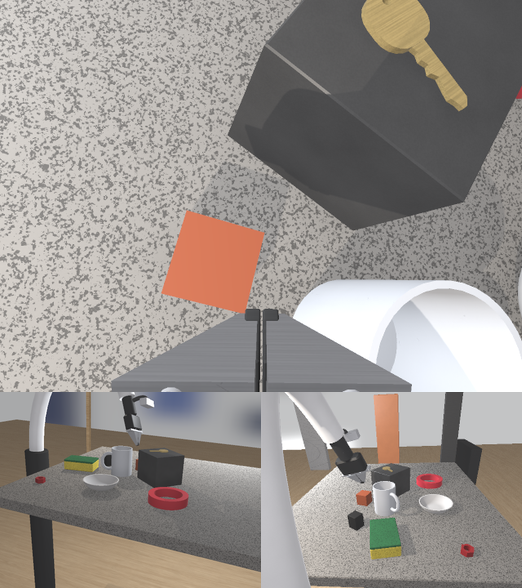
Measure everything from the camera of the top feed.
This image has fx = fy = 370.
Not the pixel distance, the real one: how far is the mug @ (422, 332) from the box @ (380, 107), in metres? 0.126
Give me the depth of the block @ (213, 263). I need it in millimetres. 171
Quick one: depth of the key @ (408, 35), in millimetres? 150
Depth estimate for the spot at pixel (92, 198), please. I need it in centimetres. 20.1
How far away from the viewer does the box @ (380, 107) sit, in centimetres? 14.4
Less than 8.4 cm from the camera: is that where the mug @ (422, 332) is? No.
